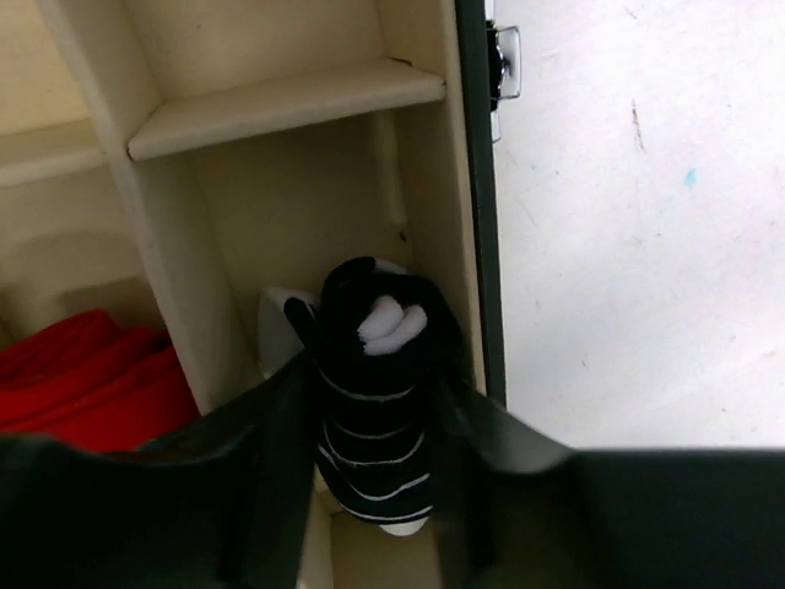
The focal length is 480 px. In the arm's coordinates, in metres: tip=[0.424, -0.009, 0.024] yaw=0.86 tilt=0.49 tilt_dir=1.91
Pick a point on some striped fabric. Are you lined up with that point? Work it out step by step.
Striped fabric: at (380, 331)
Where the gripper would land: (371, 354)
Offset right in the image ≈ -0.002 m
Offset up in the image ≈ 0.021 m
Image right, in the arm's axes = (cos(yaw), sin(yaw)) = (cos(0.86), sin(0.86)) = (0.652, 0.758)
Image up, in the arm's axes = (-sin(yaw), cos(yaw)) = (-0.758, 0.652)
Move = offset right × image right + offset up × image up = -0.002 × (0.652, 0.758) + 0.021 × (-0.758, 0.652) = (-0.017, 0.012) m
Target = tip + move = (0.424, -0.009) + (-0.017, 0.012) = (0.407, 0.003) m
Distance to move = √((-0.017)² + 0.012²) = 0.021 m
Lined up (within 0.02 m)? 0.021 ≥ 0.02, so no
